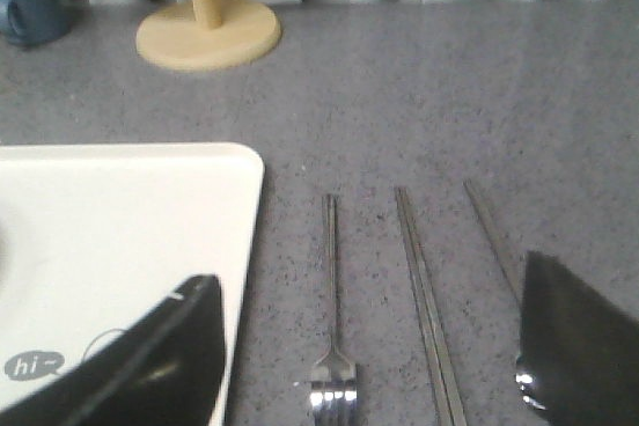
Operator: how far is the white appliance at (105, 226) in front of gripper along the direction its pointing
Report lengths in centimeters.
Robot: 25.6 cm
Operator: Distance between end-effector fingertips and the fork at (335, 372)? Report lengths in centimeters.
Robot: 20.6 cm
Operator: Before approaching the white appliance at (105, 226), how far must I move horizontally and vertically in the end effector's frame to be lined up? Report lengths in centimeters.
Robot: 18.5 cm left, 11.4 cm down
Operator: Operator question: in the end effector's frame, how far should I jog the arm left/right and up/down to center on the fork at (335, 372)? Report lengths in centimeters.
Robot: 2.0 cm left, 14.4 cm down
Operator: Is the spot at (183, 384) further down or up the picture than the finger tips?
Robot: down
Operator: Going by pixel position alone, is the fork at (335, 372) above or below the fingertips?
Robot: below
